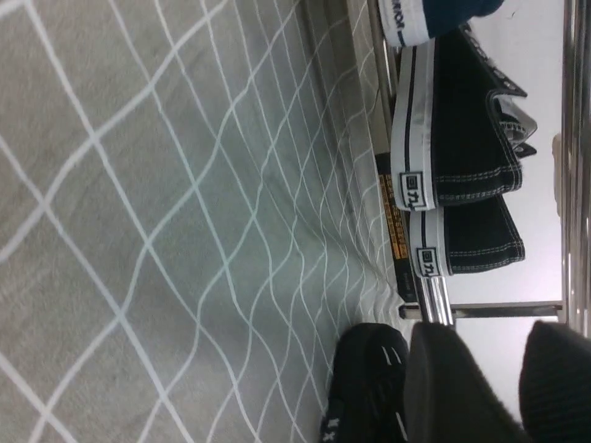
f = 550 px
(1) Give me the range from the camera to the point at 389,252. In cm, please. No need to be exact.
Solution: approximately 70 cm
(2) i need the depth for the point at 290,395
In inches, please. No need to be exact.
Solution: approximately 14 in
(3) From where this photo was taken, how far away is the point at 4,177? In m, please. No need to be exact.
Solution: approximately 0.16 m
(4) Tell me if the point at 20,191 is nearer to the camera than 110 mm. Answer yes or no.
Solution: no
